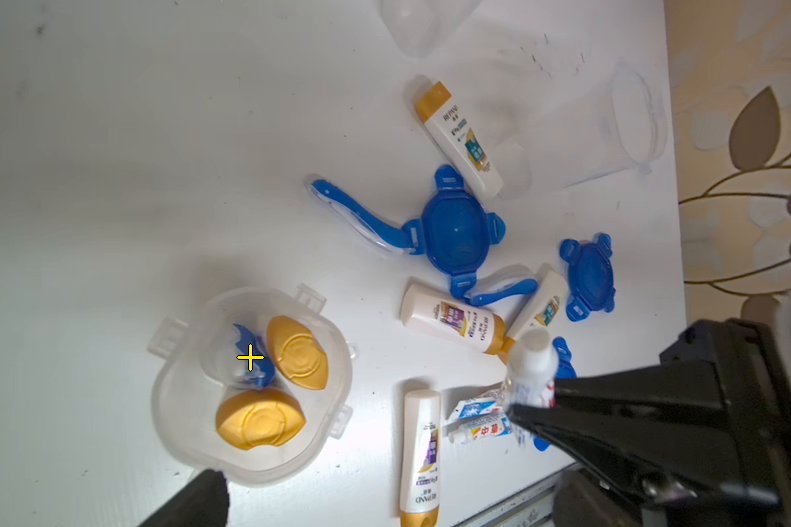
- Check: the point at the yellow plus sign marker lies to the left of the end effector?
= Yes.
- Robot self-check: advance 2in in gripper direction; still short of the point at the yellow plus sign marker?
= Yes.
